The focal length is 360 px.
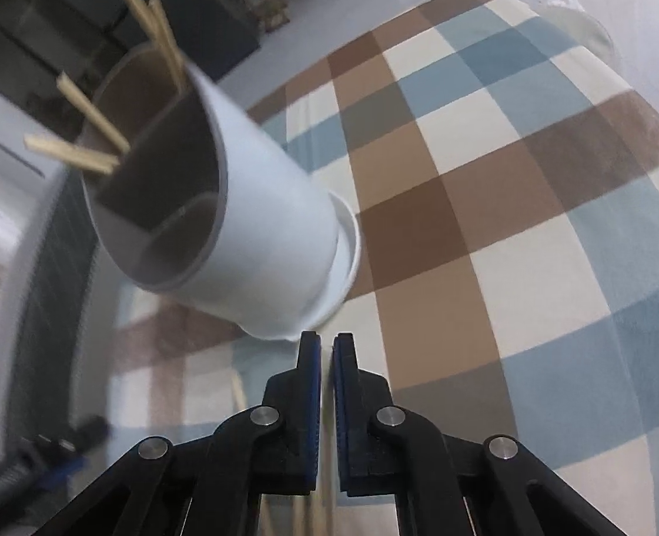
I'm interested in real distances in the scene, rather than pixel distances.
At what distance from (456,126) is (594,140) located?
0.102 m

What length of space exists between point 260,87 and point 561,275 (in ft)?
4.563

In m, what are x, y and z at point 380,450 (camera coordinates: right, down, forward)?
(0.011, 0.040, 0.072)

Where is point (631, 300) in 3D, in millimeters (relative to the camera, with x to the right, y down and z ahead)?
(151, 19, 134)

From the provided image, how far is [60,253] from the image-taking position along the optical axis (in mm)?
746

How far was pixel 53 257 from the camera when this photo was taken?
28.41 inches

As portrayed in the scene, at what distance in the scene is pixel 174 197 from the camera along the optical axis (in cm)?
19.6

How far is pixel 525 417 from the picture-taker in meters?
0.147

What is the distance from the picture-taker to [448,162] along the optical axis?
9.06 inches

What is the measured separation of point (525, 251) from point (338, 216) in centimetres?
11.9

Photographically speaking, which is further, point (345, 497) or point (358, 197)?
point (358, 197)

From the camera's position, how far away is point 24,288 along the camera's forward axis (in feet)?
2.076

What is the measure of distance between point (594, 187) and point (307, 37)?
1443 millimetres

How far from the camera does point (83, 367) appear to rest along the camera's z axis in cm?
68.8

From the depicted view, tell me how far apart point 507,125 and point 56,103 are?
2.298 meters

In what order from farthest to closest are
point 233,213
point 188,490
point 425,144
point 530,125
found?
point 425,144 > point 530,125 > point 233,213 > point 188,490

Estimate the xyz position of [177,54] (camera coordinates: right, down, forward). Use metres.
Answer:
(-0.074, -0.102, 0.142)

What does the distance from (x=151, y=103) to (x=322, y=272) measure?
145mm

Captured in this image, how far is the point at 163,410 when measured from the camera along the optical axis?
0.294m

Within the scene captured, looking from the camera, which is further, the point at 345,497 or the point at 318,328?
the point at 318,328

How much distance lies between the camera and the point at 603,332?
0.139 metres

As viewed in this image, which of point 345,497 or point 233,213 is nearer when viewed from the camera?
point 233,213

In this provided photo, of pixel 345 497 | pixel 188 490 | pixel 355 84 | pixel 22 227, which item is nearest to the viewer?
pixel 188 490
